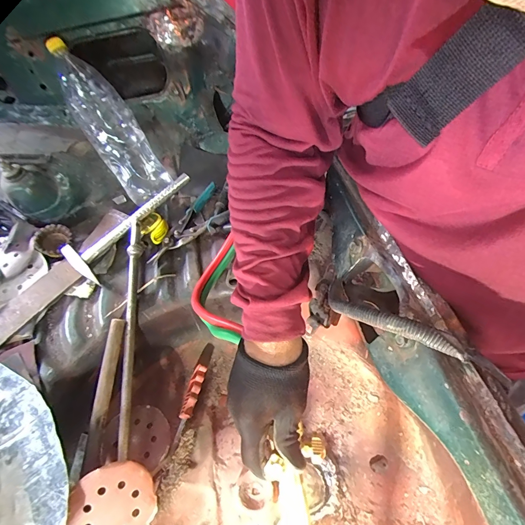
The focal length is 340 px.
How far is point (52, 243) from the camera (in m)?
0.656
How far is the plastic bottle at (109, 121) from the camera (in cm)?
65.4
